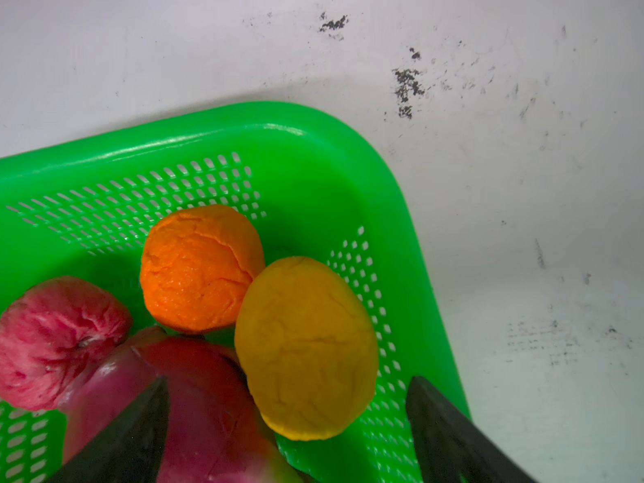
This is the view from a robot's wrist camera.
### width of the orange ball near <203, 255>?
About 6.6 centimetres across.

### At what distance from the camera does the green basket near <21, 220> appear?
That's 15.5 centimetres.

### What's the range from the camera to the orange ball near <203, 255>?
Around 14.1 centimetres.

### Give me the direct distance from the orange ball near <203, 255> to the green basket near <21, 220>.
The distance is about 11.1 centimetres.

